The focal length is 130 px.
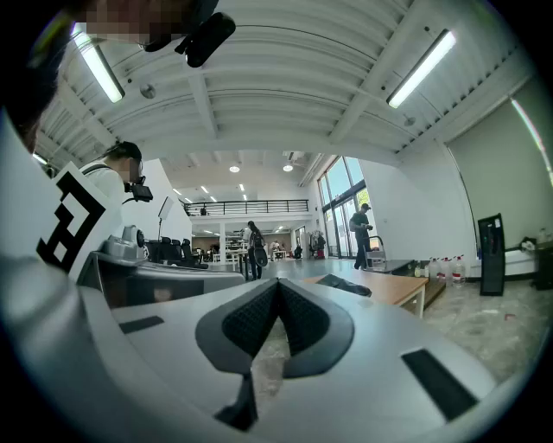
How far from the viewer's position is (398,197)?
2.542 meters

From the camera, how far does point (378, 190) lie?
3.183m

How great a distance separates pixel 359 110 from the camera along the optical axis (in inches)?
50.63

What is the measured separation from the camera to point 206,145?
5.714 feet

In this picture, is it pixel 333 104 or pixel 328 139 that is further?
pixel 328 139

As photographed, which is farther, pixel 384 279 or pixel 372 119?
pixel 372 119

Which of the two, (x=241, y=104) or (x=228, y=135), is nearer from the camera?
(x=241, y=104)

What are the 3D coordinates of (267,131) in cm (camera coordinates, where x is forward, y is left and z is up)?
(185.5, 18.5, 136.4)

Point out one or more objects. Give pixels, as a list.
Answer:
- backpack [343,285]

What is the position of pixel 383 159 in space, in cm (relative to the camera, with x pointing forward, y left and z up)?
(226.8, -227.1, 124.9)

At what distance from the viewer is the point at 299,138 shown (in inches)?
76.76

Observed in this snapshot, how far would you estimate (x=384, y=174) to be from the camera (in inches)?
114.41

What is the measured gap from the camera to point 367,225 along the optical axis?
2895mm

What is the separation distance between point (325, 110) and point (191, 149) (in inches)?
83.89

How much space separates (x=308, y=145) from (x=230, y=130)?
1289 mm

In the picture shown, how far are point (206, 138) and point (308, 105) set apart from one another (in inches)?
62.56

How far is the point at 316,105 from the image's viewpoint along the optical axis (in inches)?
57.54

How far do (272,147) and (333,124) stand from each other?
3.592 feet
